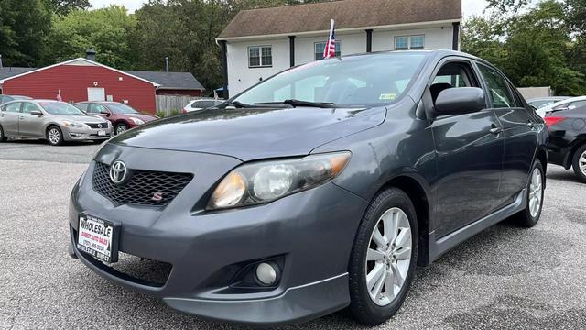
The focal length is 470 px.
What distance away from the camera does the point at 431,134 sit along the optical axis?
2.87m

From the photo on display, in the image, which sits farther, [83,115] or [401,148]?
[83,115]

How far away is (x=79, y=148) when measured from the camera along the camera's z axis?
41.7ft

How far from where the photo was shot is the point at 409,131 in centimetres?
271

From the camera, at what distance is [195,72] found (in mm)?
48000

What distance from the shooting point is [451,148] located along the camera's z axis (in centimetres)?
303

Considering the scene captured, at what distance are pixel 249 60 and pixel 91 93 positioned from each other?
14.8 m

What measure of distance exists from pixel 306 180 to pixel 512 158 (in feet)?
8.16

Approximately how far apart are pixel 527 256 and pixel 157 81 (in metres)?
39.0

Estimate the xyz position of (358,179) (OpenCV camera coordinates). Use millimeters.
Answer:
(319, 69, 2287)

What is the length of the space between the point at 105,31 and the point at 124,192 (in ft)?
187

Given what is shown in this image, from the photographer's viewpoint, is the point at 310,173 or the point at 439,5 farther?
the point at 439,5

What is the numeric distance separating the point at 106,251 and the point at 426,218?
5.92ft

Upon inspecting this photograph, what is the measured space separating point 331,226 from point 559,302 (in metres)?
1.75

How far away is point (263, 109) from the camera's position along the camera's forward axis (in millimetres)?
3047

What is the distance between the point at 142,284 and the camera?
2.28 m

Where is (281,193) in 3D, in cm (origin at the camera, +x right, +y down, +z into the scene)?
(-5, 13, 211)

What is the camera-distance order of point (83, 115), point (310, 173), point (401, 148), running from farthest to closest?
point (83, 115) → point (401, 148) → point (310, 173)

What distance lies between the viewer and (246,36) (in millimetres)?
26016

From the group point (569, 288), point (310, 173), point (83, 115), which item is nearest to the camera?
point (310, 173)

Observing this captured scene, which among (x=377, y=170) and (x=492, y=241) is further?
(x=492, y=241)

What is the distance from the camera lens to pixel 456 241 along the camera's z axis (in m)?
3.16

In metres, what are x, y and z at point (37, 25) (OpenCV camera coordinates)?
(-26.13, -14.26, 48.00)
